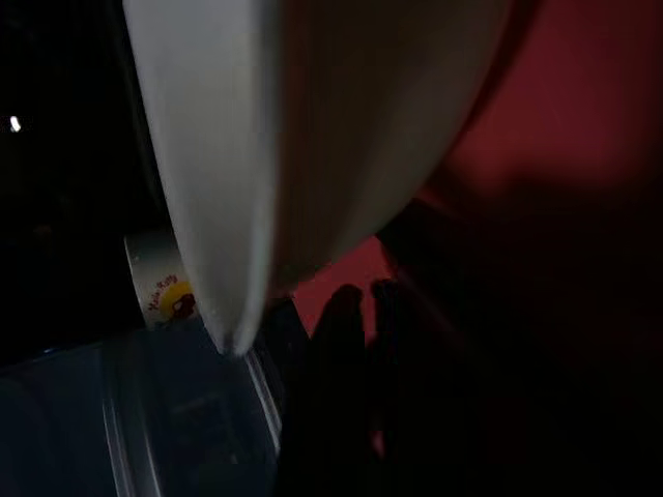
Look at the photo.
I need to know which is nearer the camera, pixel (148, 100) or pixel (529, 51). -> pixel (529, 51)
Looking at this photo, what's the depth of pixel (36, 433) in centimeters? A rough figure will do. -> 30
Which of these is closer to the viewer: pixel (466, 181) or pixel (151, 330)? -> pixel (466, 181)
